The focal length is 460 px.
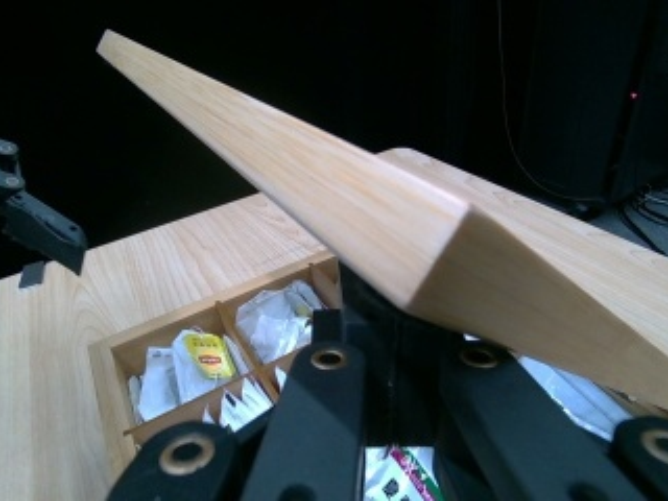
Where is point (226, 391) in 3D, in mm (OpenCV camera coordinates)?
(-55, 73, 234)

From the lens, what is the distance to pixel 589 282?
0.391 metres

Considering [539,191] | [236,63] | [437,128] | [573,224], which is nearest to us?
[573,224]

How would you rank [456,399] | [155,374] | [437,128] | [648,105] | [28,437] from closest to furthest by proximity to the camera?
[456,399]
[155,374]
[28,437]
[437,128]
[648,105]

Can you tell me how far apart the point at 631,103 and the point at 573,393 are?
1.685 meters

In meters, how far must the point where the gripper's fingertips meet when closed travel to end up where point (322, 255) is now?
0.220

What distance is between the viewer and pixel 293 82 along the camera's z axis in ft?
3.600

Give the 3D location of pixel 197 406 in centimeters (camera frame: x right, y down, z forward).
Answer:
(-6.9, 7.9, 23.0)

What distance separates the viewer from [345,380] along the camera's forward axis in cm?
6.6

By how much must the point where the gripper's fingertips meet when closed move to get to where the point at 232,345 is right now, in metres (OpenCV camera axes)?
(-0.072, 0.052, 0.168)

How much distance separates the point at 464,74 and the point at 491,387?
1.481 meters

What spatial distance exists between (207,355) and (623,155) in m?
1.783

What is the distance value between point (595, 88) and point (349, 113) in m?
0.911

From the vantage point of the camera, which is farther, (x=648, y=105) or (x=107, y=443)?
(x=648, y=105)

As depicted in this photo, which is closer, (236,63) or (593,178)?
(236,63)

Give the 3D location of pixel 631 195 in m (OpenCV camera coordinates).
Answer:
(1.232, -0.229, 1.857)

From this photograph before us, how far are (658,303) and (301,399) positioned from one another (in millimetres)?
403

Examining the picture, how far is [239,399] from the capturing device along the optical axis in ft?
0.757

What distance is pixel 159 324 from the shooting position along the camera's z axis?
0.929 feet

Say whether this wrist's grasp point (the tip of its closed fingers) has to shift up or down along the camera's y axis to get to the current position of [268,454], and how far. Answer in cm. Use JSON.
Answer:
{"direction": "down", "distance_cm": 1.7}

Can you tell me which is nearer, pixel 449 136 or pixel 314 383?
pixel 314 383

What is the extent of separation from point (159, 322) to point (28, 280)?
286 millimetres

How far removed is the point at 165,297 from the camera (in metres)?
0.429

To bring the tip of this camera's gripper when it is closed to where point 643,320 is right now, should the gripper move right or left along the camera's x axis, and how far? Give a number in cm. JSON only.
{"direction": "right", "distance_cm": 23.2}

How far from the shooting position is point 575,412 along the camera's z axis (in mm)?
206

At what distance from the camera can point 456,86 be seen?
1387 millimetres

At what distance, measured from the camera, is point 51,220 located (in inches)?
8.05
